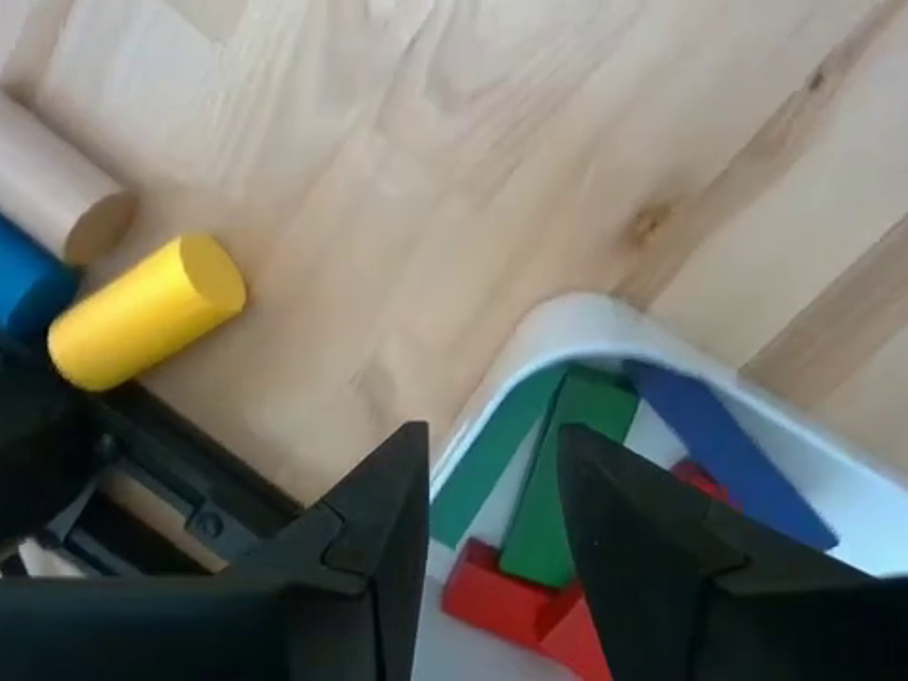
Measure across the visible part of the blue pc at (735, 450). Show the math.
Actual size: about 1.5 cm
Endpoints: (708, 474), (751, 437)
Apparent size = sqrt((751 - 708)^2 + (474 - 437)^2) = 57 px
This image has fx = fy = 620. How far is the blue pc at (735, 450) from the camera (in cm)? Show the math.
Distance = focal length * actual size / apparent size = 620 * 1.5 / 57 = 16.3 cm
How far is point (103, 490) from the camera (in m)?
0.247
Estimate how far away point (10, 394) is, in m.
0.179
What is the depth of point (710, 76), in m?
0.167
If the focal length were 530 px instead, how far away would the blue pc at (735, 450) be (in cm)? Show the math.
Distance = focal length * actual size / apparent size = 530 * 1.5 / 57 = 13.9 cm
